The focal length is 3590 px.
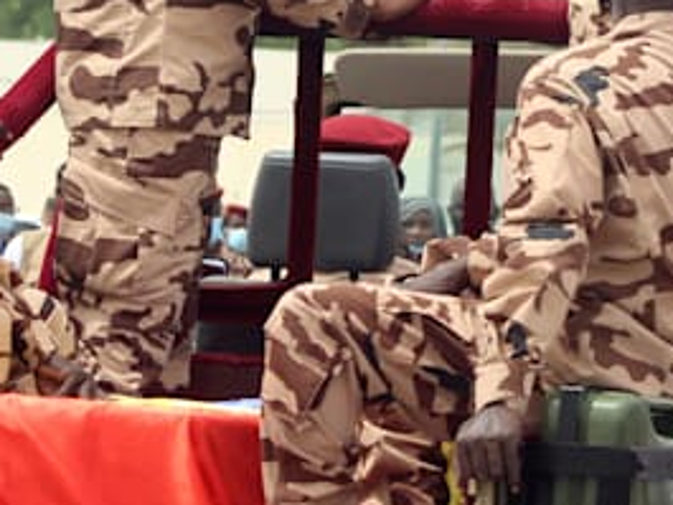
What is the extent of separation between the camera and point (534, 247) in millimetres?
5899

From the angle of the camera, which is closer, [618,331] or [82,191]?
[618,331]

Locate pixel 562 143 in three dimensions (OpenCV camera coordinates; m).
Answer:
(0.38, -0.18, 6.01)

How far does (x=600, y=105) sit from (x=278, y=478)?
0.83 metres

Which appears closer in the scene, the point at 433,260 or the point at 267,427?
the point at 267,427

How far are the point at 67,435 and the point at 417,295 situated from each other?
65 cm

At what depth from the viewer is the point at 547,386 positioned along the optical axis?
5846 millimetres

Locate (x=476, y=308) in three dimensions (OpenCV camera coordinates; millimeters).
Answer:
(233, 93, 6015)

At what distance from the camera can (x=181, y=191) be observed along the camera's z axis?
7293 mm

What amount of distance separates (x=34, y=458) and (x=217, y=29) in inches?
56.3

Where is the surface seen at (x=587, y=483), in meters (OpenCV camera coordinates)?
(0.39, 0.36, 5.58)

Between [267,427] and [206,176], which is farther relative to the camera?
[206,176]

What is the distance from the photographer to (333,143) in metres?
8.46

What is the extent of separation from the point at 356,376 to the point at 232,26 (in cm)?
153

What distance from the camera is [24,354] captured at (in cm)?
664

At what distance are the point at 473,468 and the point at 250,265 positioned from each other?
10.8 ft

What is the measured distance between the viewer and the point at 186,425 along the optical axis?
20.2 ft

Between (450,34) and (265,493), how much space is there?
167cm

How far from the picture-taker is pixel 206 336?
26.2 ft

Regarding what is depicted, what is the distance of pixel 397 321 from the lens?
19.8ft

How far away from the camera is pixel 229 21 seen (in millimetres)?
7345
